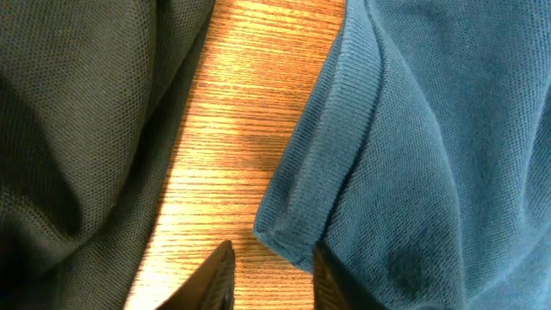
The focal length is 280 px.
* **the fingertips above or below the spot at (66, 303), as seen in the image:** Above.
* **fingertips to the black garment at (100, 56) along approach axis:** 0.4 inches.
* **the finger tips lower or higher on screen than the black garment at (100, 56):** Lower.
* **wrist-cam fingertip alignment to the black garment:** 1.9 inches left, 2.5 inches up.
